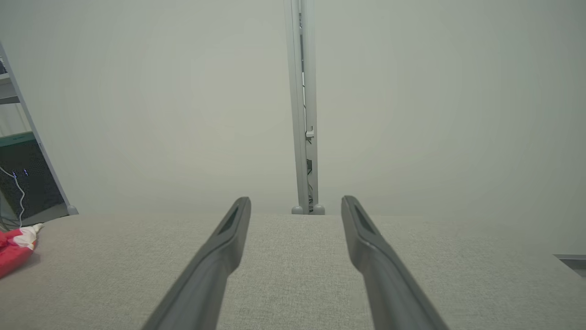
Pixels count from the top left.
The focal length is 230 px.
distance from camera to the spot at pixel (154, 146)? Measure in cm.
Estimated at 75 centimetres.
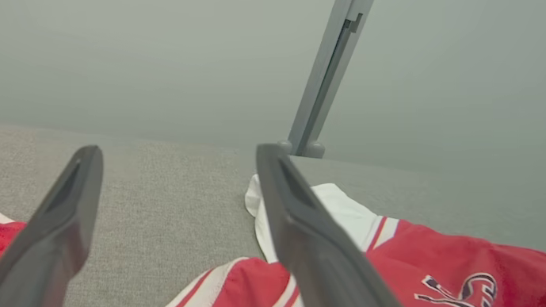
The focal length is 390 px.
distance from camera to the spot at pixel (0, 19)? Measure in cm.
Estimated at 54 centimetres.
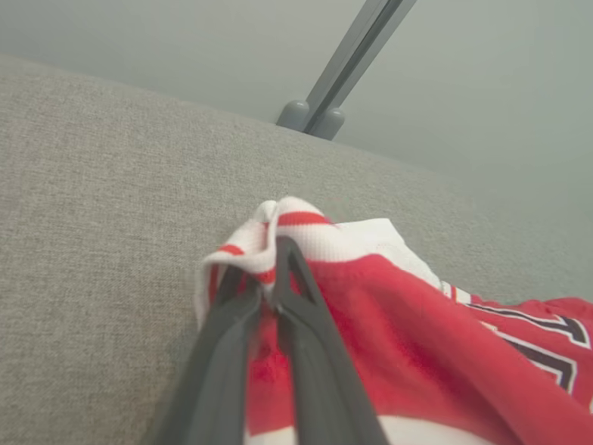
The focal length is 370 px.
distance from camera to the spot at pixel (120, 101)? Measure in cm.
Estimated at 22 centimetres.
